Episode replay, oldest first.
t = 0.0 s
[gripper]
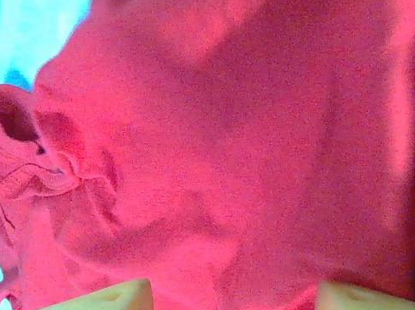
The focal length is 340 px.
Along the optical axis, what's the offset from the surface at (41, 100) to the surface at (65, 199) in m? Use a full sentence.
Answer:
With the surface at (41, 100) set to zero depth, the surface at (65, 199) sits at 0.070 meters.
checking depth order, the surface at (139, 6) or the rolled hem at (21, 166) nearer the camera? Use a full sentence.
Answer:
Measured from the camera, the closer of the surface at (139, 6) and the rolled hem at (21, 166) is the surface at (139, 6).
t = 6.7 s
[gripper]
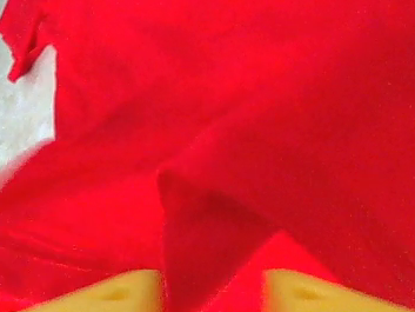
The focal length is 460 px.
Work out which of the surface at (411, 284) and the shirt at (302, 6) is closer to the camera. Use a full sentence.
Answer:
Of the surface at (411, 284) and the shirt at (302, 6), the shallower in depth is the surface at (411, 284).
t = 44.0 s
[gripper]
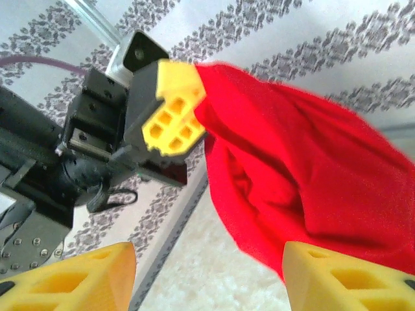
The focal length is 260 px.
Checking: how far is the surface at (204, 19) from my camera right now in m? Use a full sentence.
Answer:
The surface at (204, 19) is at a depth of 0.551 meters.
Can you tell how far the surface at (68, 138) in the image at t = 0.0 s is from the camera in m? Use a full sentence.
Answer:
The range from the camera to the surface at (68, 138) in the image at t = 0.0 s is 0.165 meters.
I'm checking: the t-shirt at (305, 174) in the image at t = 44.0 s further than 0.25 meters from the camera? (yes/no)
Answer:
no
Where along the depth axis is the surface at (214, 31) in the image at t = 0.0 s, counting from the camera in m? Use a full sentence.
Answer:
In camera coordinates, the surface at (214, 31) in the image at t = 0.0 s has a depth of 0.108 meters.
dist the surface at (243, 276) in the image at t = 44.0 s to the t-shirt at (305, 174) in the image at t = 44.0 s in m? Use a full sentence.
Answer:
The Euclidean distance from the surface at (243, 276) in the image at t = 44.0 s to the t-shirt at (305, 174) in the image at t = 44.0 s measures 0.447 meters.
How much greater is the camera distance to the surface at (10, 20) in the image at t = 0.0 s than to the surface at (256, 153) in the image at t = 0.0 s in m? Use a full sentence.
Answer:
The difference in camera distance, the surface at (10, 20) in the image at t = 0.0 s minus the surface at (256, 153) in the image at t = 0.0 s, is 0.130 meters.
